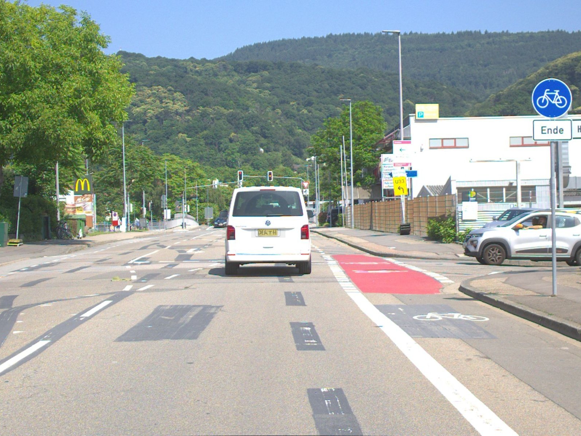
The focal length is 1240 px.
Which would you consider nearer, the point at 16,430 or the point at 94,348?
the point at 16,430

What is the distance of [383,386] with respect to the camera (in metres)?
10.8

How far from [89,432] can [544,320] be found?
30.3 feet

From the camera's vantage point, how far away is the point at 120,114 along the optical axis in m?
57.2

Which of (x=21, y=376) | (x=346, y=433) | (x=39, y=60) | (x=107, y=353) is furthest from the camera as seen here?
(x=39, y=60)

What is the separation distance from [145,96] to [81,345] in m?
49.3

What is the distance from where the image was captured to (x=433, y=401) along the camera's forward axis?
393 inches

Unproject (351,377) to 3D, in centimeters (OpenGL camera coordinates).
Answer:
(56, -144, -1134)

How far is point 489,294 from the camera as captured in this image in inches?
825

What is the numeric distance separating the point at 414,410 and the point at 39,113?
46.1m

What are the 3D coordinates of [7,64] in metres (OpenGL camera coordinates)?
(-12.07, 6.51, -52.93)

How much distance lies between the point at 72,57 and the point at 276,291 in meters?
34.0

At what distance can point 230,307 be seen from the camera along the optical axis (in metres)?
19.3

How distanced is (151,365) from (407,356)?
8.82 feet

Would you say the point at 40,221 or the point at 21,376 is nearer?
the point at 21,376

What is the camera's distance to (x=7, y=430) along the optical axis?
28.2ft

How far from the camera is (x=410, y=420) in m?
9.07

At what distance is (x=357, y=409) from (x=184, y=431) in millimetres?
1572

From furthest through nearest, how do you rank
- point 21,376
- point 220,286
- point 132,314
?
1. point 220,286
2. point 132,314
3. point 21,376

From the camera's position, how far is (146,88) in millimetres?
62503

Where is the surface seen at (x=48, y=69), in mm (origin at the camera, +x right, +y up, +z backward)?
(-10415, 6353, -53438)

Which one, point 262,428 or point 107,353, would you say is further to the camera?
point 107,353

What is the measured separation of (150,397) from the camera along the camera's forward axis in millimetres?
10023
